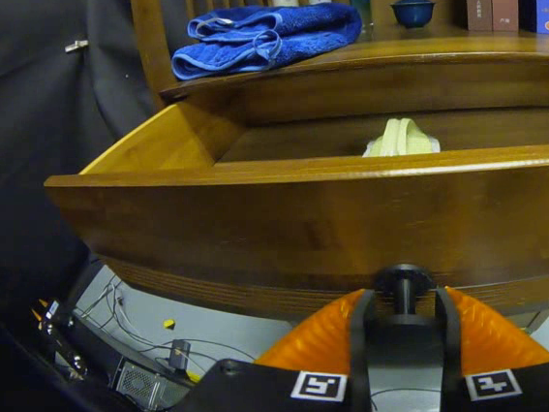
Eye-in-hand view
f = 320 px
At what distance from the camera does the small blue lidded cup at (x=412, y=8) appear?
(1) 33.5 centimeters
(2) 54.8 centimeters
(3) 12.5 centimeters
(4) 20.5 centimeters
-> (1) 33.5 centimeters
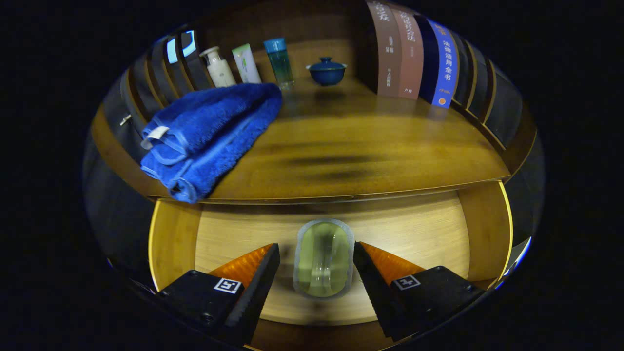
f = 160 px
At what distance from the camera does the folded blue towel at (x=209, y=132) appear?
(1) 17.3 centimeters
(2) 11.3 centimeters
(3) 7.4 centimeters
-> (2) 11.3 centimeters
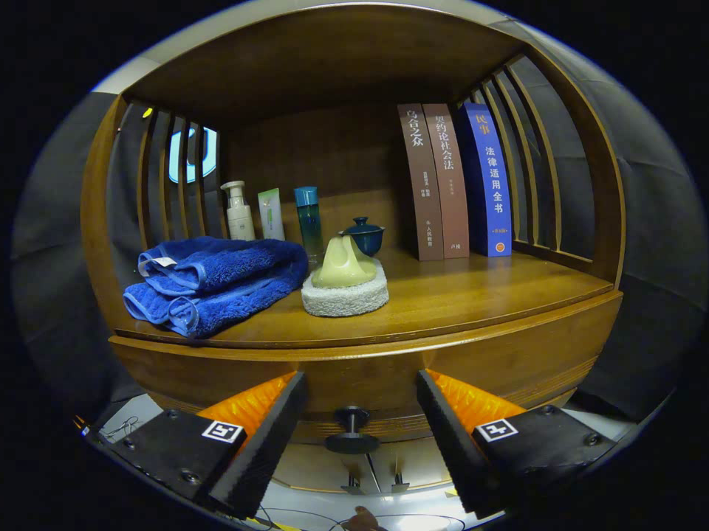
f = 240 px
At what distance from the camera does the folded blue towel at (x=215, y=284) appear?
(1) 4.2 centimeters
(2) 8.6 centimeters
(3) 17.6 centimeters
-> (3) 17.6 centimeters
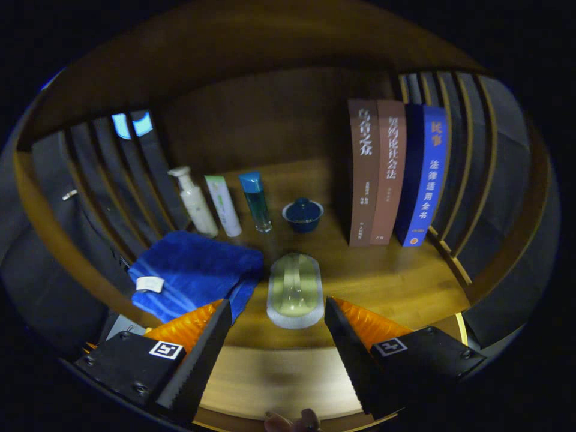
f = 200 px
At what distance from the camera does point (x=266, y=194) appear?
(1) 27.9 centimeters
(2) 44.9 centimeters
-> (2) 44.9 centimeters
